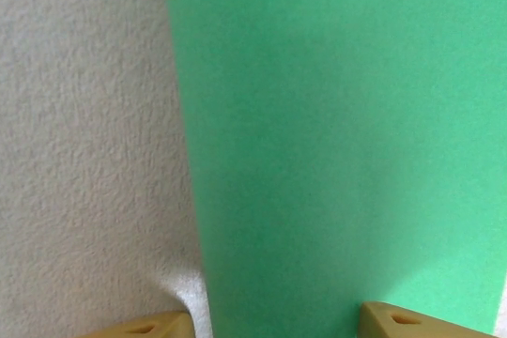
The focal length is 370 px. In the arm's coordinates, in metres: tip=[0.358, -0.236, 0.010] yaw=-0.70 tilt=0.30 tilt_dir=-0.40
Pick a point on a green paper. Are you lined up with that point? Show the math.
Green paper: at (364, 99)
Spot straight below the gripper: (268, 319)
Gap right in the image ≈ 0.013 m
Gap up in the image ≈ 0.057 m
Image right, in the arm's axes = (cos(yaw), sin(yaw)) = (cos(-0.70), sin(-0.70)) = (0.765, -0.644)
Image up, in the arm's axes = (-sin(yaw), cos(yaw)) = (0.644, 0.765)
Move = gap right × image right + gap up × image up = 0.013 × (0.765, -0.644) + 0.057 × (0.644, 0.765) = (0.047, 0.035) m
Goal = tip + move = (0.358, -0.236) + (0.047, 0.035) = (0.405, -0.201) m
Distance to move = √(0.047² + 0.035²) = 0.059 m
Lined up (within 0.02 m)? 0.059 ≥ 0.02, so no
